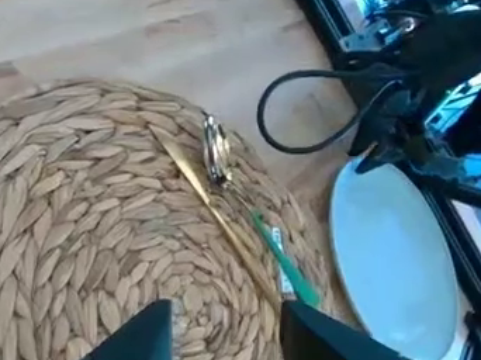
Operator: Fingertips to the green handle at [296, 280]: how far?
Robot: Looks like 32.7 centimeters.
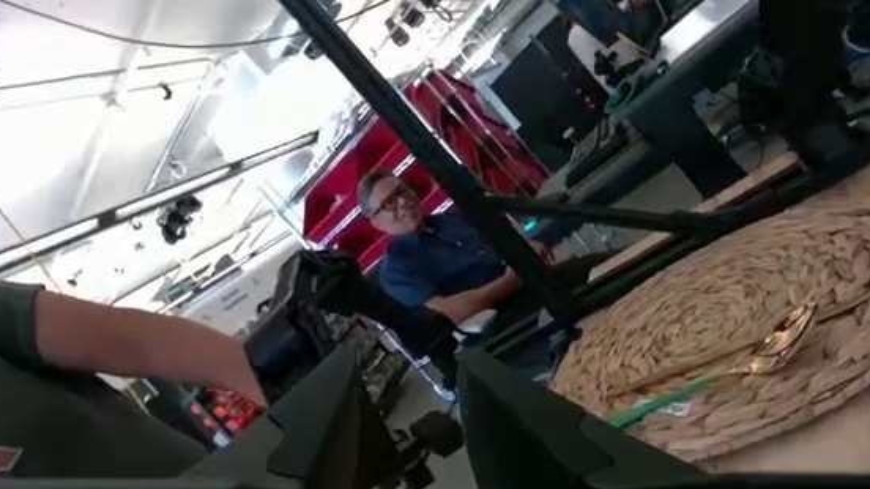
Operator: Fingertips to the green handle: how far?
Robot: Looks like 42.2 centimeters.
